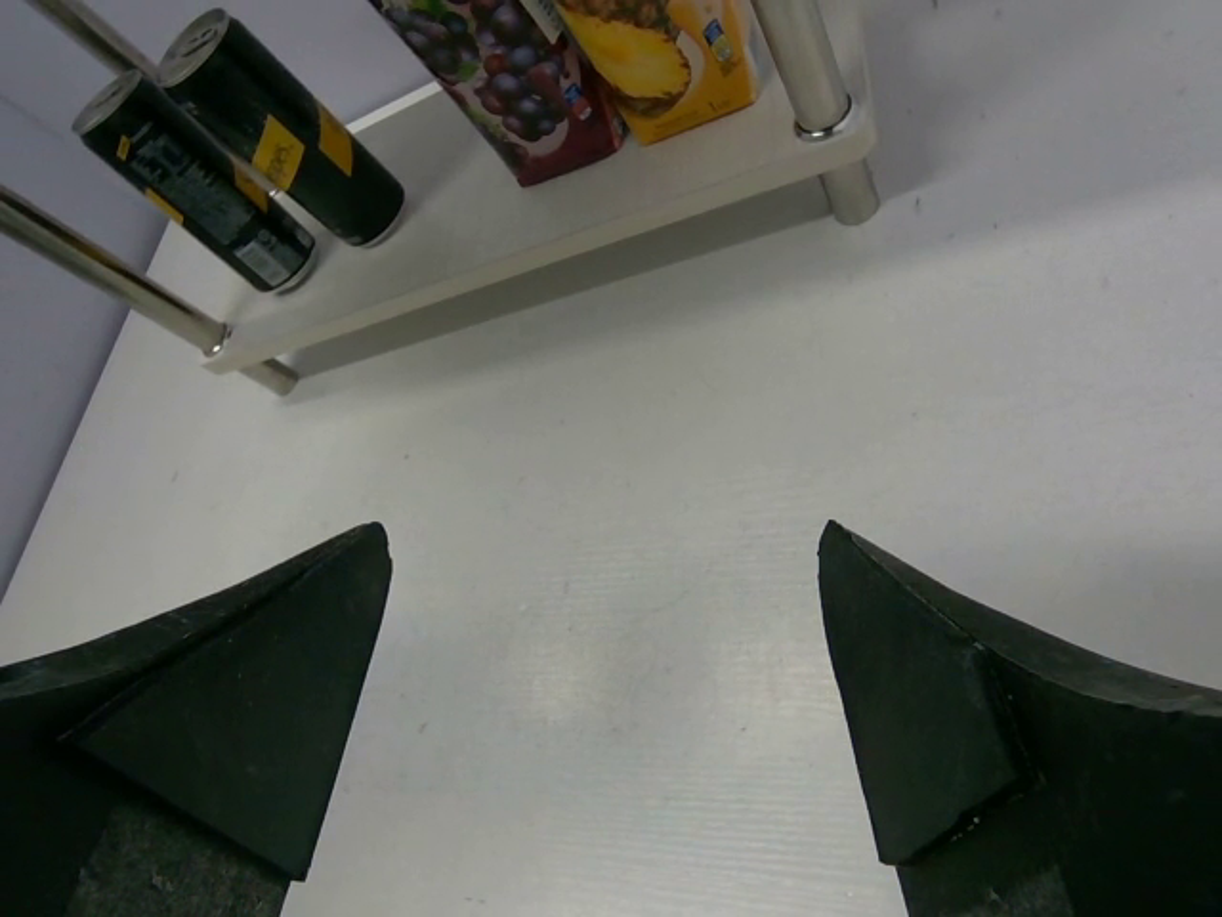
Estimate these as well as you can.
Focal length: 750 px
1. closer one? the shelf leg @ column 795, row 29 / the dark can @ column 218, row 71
The shelf leg, I think.
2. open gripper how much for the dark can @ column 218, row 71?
My estimate is 5.3 cm.
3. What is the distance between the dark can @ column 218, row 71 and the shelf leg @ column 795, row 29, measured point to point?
It comes to 30.1 cm.
